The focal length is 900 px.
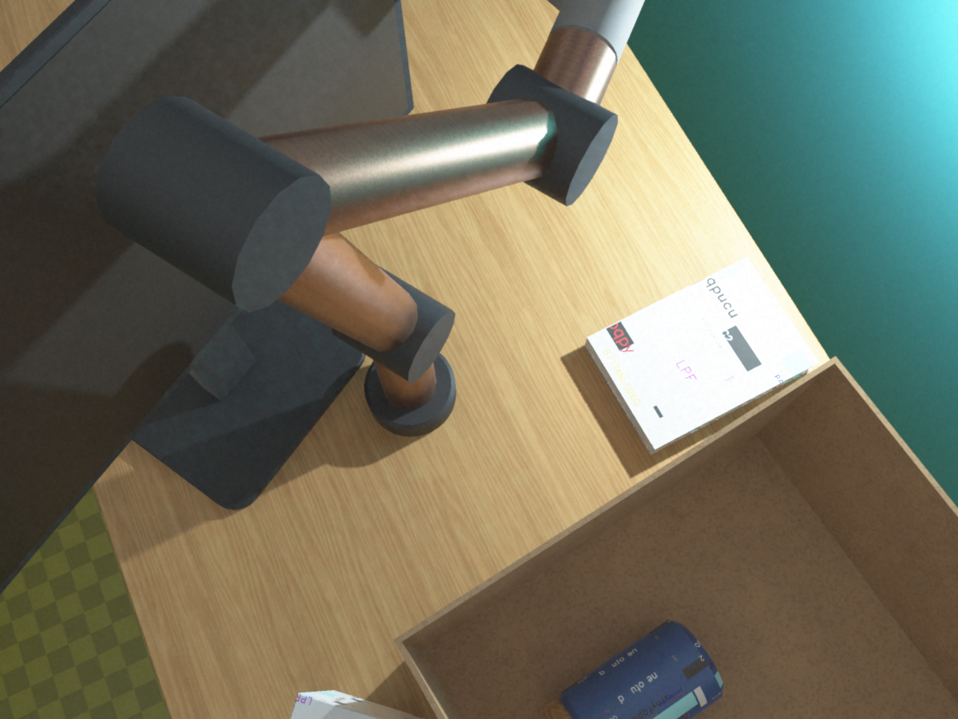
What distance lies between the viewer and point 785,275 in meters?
1.465

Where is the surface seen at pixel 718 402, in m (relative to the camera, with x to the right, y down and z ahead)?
(0.238, 0.043, 0.899)

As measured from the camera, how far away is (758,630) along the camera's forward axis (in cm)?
84.6

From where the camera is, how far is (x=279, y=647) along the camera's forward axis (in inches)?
33.32

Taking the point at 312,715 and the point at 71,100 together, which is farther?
the point at 312,715

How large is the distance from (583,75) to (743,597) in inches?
20.35

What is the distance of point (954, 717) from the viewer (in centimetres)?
82.0

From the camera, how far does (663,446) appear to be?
2.977 ft

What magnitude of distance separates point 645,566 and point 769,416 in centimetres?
18.8

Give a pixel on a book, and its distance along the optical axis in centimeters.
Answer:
(699, 355), 91.6 centimeters

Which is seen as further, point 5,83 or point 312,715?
point 312,715

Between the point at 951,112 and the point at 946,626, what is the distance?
0.552 meters

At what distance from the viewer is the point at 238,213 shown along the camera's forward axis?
0.370 meters

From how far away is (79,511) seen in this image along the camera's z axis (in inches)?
63.61

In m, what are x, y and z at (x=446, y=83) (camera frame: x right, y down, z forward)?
(-0.038, -0.322, 1.054)

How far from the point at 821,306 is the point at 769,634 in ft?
2.309

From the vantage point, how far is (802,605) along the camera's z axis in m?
0.853
